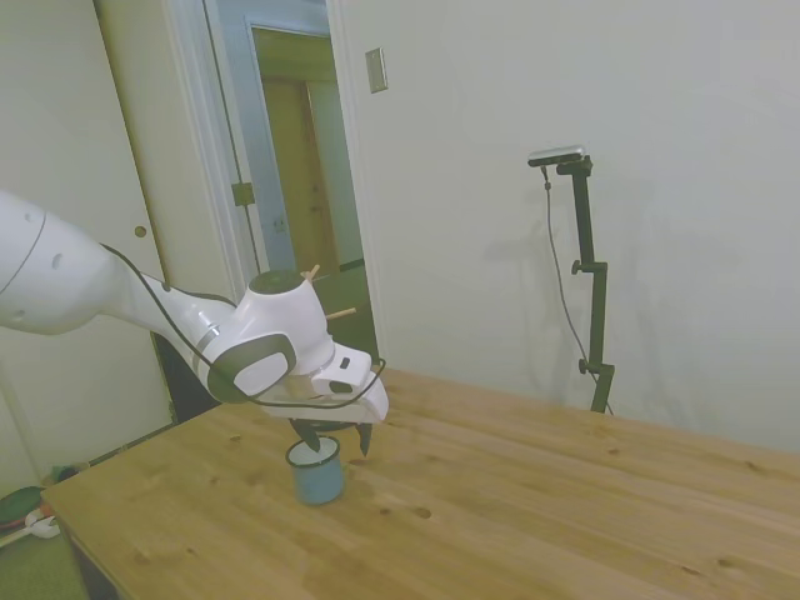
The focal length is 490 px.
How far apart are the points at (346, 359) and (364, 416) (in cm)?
9.6
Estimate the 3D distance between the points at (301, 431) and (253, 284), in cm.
29.6
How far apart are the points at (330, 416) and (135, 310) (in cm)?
31.0
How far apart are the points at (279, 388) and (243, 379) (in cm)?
15.0
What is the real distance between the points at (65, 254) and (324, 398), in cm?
39.2
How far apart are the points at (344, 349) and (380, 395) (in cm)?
8.5
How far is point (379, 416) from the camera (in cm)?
71.6
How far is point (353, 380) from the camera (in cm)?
67.2
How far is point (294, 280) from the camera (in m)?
0.619
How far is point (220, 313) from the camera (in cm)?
64.4
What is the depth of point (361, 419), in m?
0.731
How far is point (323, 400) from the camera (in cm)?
72.8
